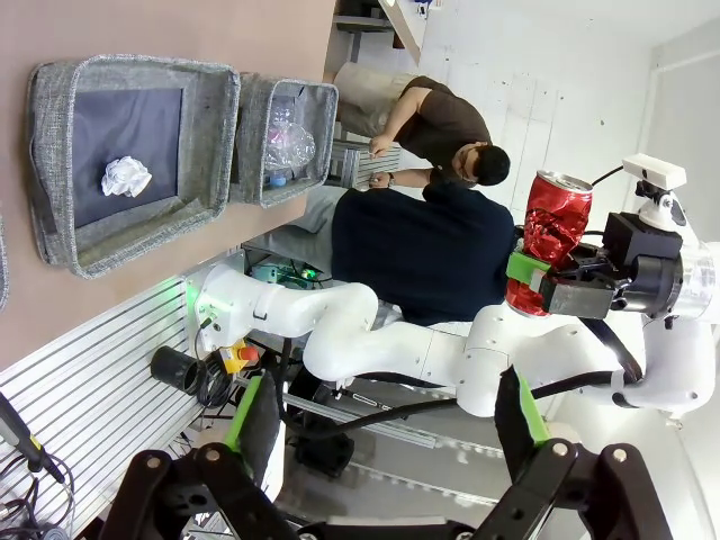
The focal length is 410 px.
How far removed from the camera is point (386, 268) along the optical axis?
1.268 meters

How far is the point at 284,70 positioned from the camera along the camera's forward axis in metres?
0.741

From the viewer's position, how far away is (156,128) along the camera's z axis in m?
0.470

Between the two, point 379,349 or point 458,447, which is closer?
point 379,349

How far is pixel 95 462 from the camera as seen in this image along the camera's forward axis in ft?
2.067

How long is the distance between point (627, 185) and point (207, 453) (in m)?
3.817

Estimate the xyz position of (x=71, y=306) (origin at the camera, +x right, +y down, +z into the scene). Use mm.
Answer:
(-358, 37, 406)

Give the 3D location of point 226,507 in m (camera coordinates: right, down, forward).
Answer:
(-0.032, 0.053, 0.079)

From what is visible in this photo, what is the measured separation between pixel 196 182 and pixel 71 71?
31.4 cm

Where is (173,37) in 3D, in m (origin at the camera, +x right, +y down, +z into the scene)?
(-0.257, -0.321, 0.440)

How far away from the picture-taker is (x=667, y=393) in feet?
1.211

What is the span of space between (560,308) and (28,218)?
51.3cm

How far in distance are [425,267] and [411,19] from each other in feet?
5.534

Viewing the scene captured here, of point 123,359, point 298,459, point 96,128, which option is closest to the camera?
point 96,128

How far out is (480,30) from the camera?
2.882 m

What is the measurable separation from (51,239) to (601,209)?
3.738 metres

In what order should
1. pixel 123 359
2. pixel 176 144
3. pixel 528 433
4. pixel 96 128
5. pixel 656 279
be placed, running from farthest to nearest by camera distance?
pixel 123 359, pixel 176 144, pixel 96 128, pixel 656 279, pixel 528 433

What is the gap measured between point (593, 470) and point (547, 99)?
3558mm

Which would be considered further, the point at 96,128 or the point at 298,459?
the point at 298,459

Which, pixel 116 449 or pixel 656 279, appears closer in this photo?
pixel 656 279

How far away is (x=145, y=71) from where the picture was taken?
0.405 m

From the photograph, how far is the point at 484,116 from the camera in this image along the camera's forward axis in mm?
3149

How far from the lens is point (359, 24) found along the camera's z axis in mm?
2666
